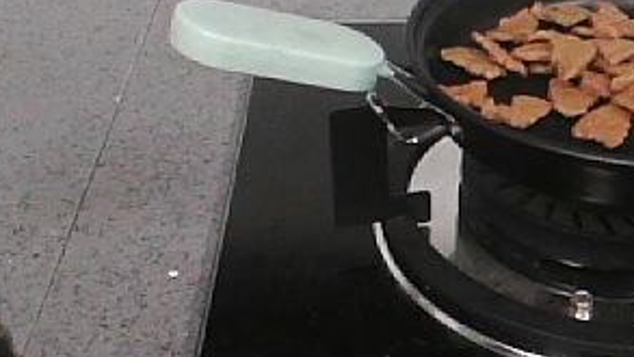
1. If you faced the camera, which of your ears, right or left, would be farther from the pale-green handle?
Left
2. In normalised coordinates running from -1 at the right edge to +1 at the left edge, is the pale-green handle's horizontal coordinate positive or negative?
Positive
